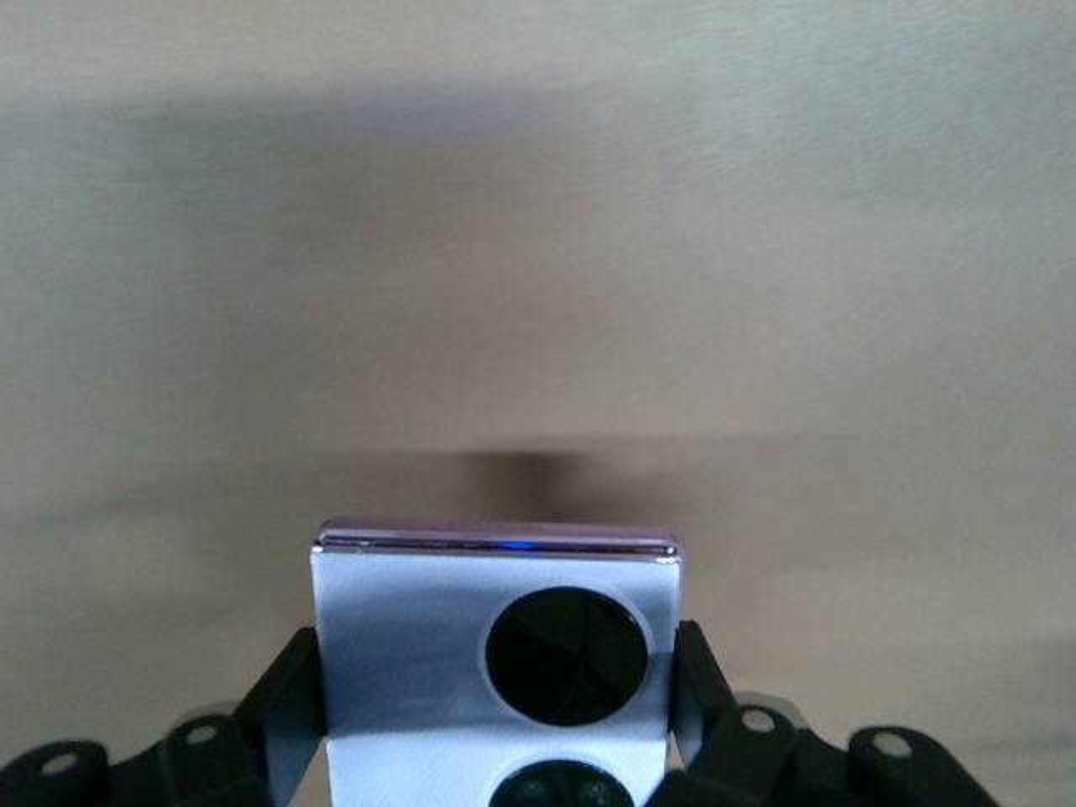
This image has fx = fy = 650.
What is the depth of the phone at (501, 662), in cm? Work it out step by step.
True size ≈ 6.9 cm
Opposite edges: (321, 662), (671, 662)
Size in the image = 671 − 321 = 350 px
Distance from the camera = focal length × true size ÷ size in the image = 650 × 6.9 ÷ 350 = 12.8 cm
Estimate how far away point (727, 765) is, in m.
0.096
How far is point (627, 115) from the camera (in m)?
0.142
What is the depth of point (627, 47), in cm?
13.7
